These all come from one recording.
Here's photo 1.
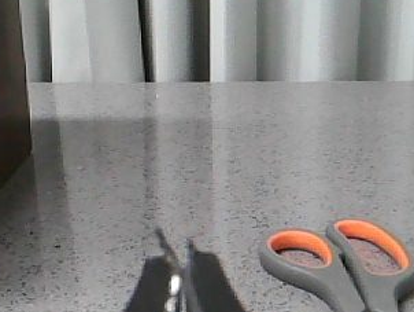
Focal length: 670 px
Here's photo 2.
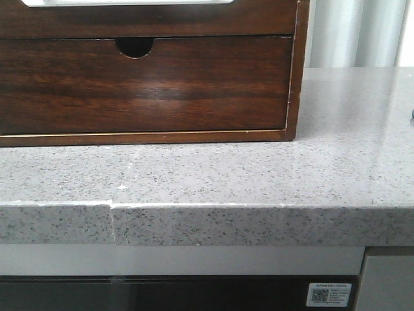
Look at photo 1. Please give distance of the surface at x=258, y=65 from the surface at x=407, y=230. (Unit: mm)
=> ~410mm
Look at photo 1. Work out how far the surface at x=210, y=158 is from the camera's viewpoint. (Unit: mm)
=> ~527mm
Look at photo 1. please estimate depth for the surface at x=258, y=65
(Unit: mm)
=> ~784mm
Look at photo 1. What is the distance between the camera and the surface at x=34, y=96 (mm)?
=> ~709mm
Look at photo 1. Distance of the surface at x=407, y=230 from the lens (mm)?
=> ~407mm
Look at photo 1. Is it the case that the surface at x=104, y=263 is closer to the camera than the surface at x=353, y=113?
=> Yes
